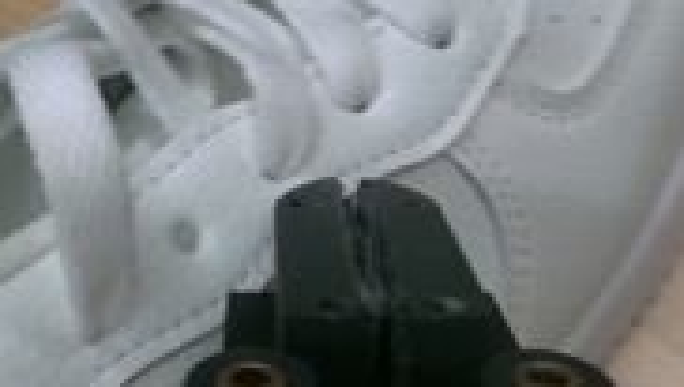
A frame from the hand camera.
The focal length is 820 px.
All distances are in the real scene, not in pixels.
The distance separating the spot at pixel [452, 122] and the spot at pixel [497, 99] is roughly 8mm.
The distance separating the spot at pixel [460, 336] and the spot at pixel [516, 43] is roughly 56mm.
The distance separating the spot at pixel [565, 103] and the spot at pixel [445, 370] is roughly 54mm.
The spot at pixel [497, 99] appears at a camera distance of 114mm.
The camera is separated from the spot at pixel [565, 103] by 117mm.
The estimated depth of the spot at pixel [460, 336] from the camera is 77mm.
